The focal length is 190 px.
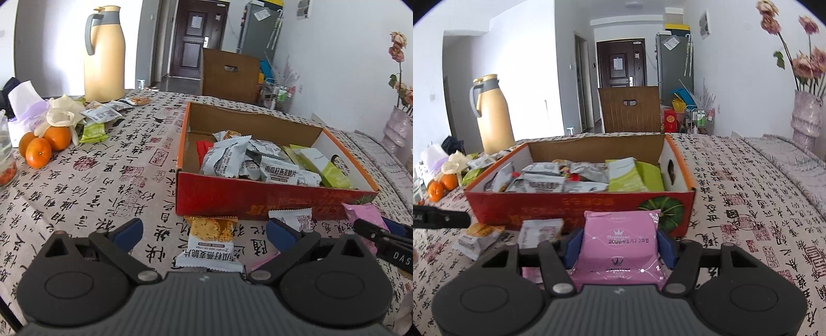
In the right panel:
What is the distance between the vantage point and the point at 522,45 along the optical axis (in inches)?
81.84

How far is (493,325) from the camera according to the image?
0.032m

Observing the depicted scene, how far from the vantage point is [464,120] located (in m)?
2.804

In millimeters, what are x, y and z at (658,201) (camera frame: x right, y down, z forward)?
(40, 15, 199)

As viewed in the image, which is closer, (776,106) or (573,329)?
(573,329)

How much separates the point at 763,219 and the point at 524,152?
1.621 feet

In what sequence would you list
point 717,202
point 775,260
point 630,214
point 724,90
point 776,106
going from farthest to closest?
point 724,90 → point 776,106 → point 717,202 → point 775,260 → point 630,214

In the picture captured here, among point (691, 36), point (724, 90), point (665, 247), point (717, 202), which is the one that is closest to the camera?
point (665, 247)

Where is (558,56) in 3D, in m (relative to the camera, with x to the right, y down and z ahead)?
(-0.906, -1.939, 2.263)

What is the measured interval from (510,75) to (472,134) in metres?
1.556

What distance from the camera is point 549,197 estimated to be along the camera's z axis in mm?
207

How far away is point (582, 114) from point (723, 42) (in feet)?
9.537

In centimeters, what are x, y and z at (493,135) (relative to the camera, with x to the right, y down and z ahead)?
(-47.2, -19.2, 58.3)

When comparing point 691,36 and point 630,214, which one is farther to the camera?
point 691,36

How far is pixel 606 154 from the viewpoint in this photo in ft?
1.368

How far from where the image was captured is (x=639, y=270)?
111 mm

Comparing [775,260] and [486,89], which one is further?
[486,89]

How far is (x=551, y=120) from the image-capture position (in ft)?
8.770

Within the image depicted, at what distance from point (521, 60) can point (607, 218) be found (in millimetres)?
3241

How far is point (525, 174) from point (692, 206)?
0.225 meters

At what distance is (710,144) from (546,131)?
275.2 cm

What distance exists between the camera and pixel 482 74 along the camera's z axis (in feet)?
7.642

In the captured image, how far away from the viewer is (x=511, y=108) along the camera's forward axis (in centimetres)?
262.6
